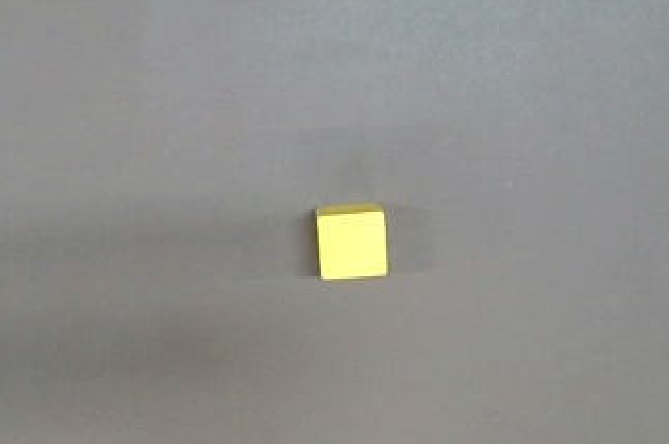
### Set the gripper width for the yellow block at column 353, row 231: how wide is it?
5 cm.

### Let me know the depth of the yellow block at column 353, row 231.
60 cm.

